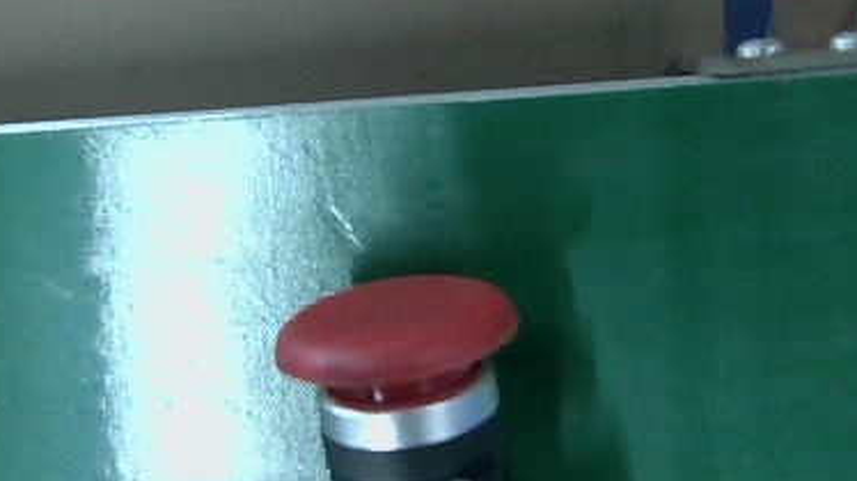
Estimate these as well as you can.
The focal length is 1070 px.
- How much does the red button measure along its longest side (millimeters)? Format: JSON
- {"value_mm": 40}
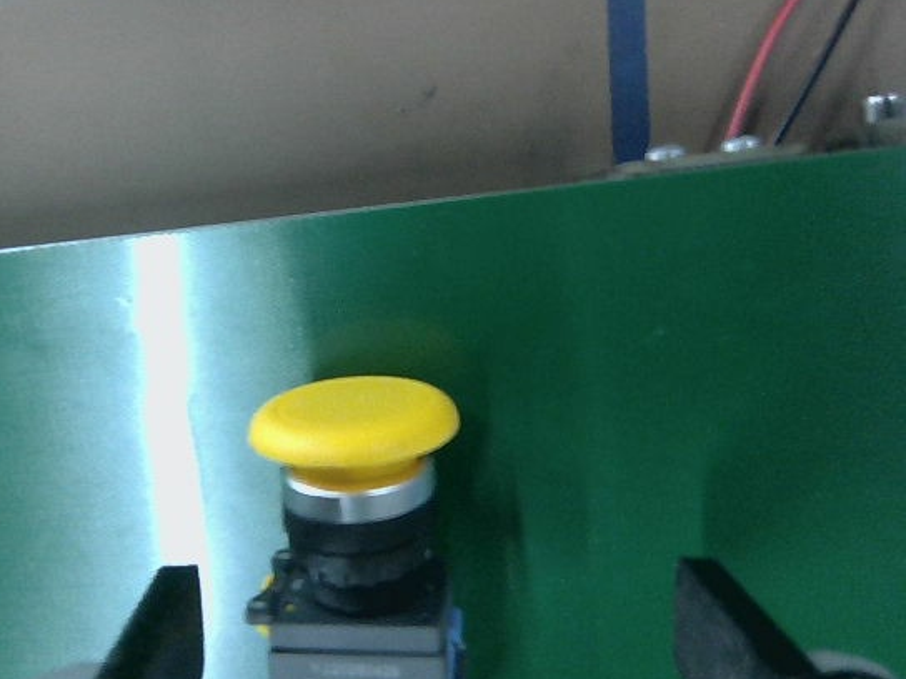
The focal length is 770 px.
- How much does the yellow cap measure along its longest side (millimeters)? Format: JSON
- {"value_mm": 40}
